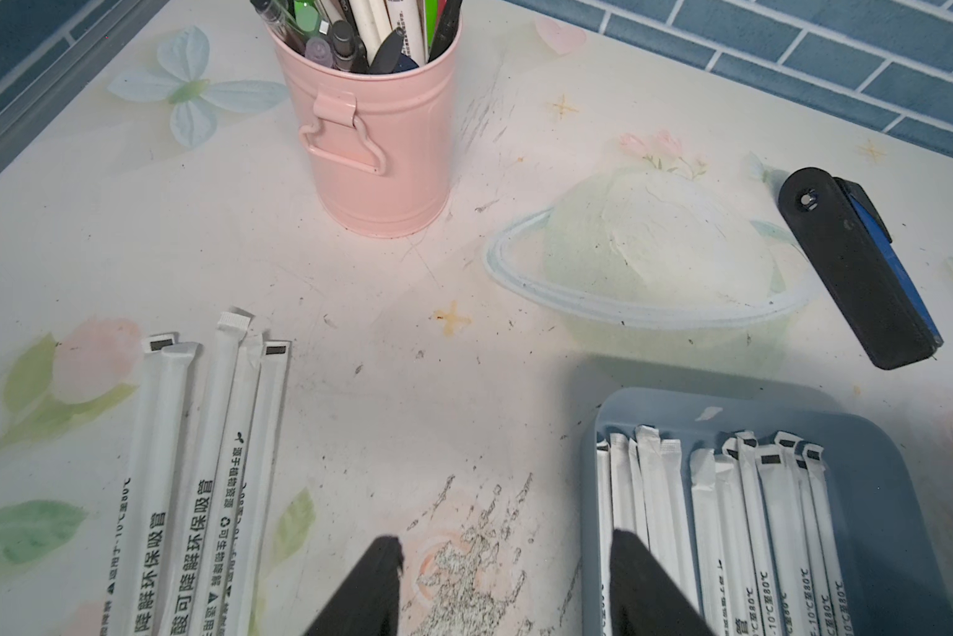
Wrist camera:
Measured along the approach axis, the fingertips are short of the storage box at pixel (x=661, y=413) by thirteen centimetres.
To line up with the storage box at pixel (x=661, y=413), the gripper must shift right.
